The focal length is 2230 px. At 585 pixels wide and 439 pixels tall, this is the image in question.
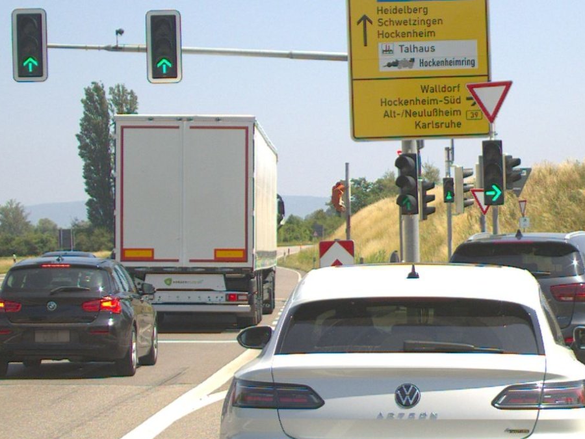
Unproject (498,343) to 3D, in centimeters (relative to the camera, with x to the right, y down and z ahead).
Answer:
(90, 54, 972)

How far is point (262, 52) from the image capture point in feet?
138

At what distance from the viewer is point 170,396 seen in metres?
22.6

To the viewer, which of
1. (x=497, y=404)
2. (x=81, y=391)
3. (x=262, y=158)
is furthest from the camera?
(x=262, y=158)

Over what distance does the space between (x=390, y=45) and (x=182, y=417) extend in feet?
74.0

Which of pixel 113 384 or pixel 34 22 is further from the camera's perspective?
pixel 34 22

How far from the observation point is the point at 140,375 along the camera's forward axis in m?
26.1

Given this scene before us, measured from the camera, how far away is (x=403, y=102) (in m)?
41.6

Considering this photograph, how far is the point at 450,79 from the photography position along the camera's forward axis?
41.5m

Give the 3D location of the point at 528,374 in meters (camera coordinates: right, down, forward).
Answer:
(1.02, 0.66, 9.56)

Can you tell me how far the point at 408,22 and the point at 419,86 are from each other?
3.93 feet

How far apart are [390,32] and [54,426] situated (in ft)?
76.6

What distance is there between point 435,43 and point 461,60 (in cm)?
58

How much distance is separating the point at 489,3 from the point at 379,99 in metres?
2.72

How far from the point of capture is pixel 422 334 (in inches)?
389

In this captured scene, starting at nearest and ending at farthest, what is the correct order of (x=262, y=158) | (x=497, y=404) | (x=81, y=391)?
(x=497, y=404), (x=81, y=391), (x=262, y=158)

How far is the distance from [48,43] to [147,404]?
21104 mm

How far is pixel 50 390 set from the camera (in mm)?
23914

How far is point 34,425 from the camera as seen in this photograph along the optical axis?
1935 centimetres

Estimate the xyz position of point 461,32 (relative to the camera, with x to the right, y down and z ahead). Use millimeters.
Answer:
(3142, -3462, 41517)

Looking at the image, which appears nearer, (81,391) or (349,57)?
(81,391)

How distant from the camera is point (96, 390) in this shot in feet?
77.5
